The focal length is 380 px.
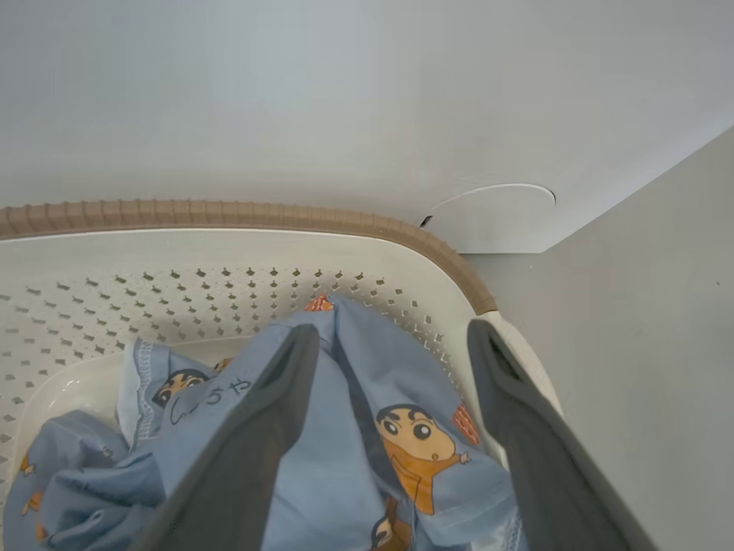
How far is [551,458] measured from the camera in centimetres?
6.7

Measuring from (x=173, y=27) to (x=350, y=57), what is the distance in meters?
0.053

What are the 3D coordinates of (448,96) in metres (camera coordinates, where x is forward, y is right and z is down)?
(0.151, 0.033, -0.073)

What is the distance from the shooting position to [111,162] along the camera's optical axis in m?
0.165

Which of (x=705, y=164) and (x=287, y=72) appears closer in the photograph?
(x=287, y=72)

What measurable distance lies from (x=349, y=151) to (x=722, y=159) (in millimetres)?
702

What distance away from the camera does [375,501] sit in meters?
0.172

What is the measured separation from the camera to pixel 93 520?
6.92 inches

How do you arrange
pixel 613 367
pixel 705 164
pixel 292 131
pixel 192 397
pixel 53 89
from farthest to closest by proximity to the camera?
1. pixel 705 164
2. pixel 613 367
3. pixel 192 397
4. pixel 292 131
5. pixel 53 89

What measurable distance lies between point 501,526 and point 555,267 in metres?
0.279

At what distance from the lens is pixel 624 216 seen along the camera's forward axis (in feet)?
1.427

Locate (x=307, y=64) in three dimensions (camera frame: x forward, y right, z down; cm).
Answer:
(13.1, -2.0, -7.2)

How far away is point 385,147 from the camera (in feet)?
0.588

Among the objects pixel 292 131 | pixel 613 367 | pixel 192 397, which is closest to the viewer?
pixel 292 131

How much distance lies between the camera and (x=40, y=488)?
0.197m

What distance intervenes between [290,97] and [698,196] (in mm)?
613

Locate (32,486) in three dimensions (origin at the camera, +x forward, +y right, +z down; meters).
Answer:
(0.199, -0.168, 0.106)

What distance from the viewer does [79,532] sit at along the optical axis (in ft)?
0.561

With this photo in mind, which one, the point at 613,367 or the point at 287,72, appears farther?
the point at 613,367

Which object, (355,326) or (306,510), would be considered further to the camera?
(355,326)

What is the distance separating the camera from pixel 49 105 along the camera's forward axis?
0.435ft

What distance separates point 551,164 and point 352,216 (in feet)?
0.396

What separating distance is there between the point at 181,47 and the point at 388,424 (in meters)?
0.166
